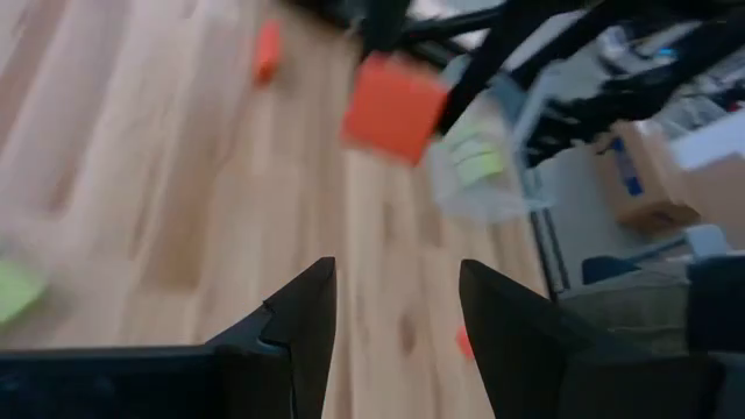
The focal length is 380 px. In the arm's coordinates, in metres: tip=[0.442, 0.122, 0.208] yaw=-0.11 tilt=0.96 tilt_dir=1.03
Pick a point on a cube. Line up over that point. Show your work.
Cube: at (394, 107)
Going straight down, the gripper lands at: (234, 361)
Gap right in the image ≈ -0.006 m (measured in the arm's xy plane; from this camera angle, the point appears right of the landing spot)
Gap up in the image ≈ 0.059 m
Image right, in the arm's axes = (cos(yaw), sin(yaw)) = (cos(-0.11), sin(-0.11)) = (0.994, -0.110)
Image up, in the arm's axes = (-sin(yaw), cos(yaw)) = (0.110, 0.994)
Move = gap right × image right + gap up × image up = -0.006 × (0.994, -0.110) + 0.059 × (0.110, 0.994) = (0.001, 0.059) m
New position = tip + move = (0.442, 0.122) + (0.001, 0.059) = (0.443, 0.181) m
Distance to move = √(0.001² + 0.059²) = 0.059 m
Already lined up (within 0.02 m)? 0.059 ≥ 0.02, so no
